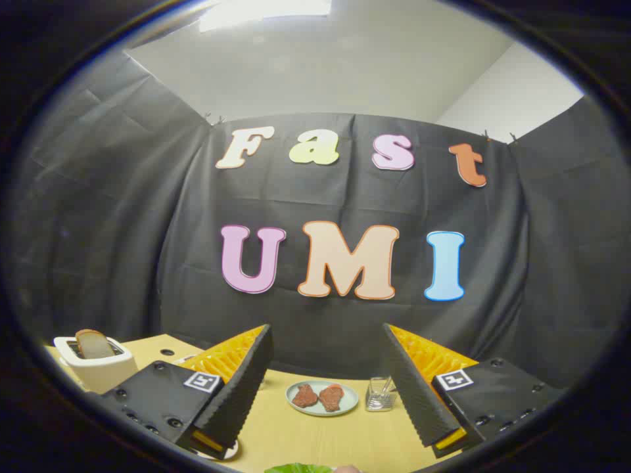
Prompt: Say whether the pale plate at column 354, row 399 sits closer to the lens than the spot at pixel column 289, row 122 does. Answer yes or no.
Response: yes

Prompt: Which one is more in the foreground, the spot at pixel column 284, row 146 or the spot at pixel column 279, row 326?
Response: the spot at pixel column 279, row 326

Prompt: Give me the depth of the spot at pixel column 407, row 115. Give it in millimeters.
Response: approx. 1537 millimetres

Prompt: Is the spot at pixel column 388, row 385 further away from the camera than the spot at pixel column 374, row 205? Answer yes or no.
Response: no

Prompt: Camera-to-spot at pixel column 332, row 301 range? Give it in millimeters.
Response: approx. 650 millimetres

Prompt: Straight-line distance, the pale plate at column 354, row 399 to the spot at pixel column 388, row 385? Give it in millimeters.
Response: approx. 95 millimetres

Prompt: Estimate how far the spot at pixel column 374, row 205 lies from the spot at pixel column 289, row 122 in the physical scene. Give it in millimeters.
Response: approx. 631 millimetres

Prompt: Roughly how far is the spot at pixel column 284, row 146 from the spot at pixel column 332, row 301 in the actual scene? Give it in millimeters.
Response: approx. 721 millimetres

